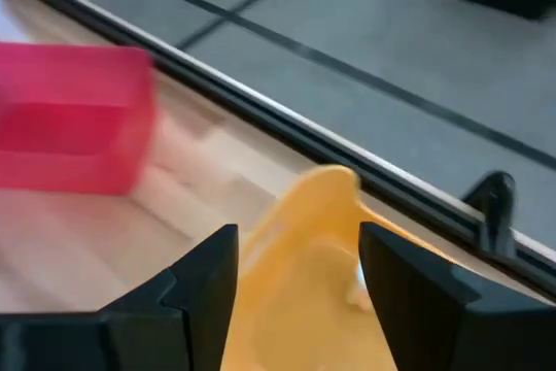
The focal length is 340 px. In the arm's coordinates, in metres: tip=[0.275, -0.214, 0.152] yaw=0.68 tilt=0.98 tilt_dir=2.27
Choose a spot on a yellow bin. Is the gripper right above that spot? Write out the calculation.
Yellow bin: at (300, 331)
Spot straight below the gripper: (294, 338)
Offset right in the picture ≈ 0.004 m
Offset up in the picture ≈ 0.005 m
Picture right, in the arm's axes = (cos(yaw), sin(yaw)) = (cos(0.68), sin(0.68)) = (0.778, 0.629)
Picture up, in the arm's axes = (-sin(yaw), cos(yaw)) = (-0.629, 0.778)
Move = offset right × picture right + offset up × picture up = 0.004 × (0.778, 0.629) + 0.005 × (-0.629, 0.778) = (0.000, 0.006) m
Goal = tip + move = (0.275, -0.214) + (0.000, 0.006) = (0.275, -0.208) m
Distance to move = √(0.000² + 0.006²) = 0.006 m
Lined up (within 0.02 m)? 0.006 < 0.02, so yes
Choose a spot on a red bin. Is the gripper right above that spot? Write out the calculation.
Red bin: at (50, 103)
Spot straight below the gripper: (294, 338)
Offset right in the picture ≈ -0.254 m
Offset up in the picture ≈ 0.228 m
Picture right, in the arm's axes = (cos(yaw), sin(yaw)) = (cos(0.68), sin(0.68)) = (0.778, 0.629)
Picture up, in the arm's axes = (-sin(yaw), cos(yaw)) = (-0.629, 0.778)
Move = offset right × picture right + offset up × picture up = -0.254 × (0.778, 0.629) + 0.228 × (-0.629, 0.778) = (-0.341, 0.018) m
Goal = tip + move = (0.275, -0.214) + (-0.341, 0.018) = (-0.066, -0.196) m
Distance to move = √((-0.341)² + 0.018²) = 0.341 m
Lined up (within 0.02 m)? 0.341 ≥ 0.02, so no
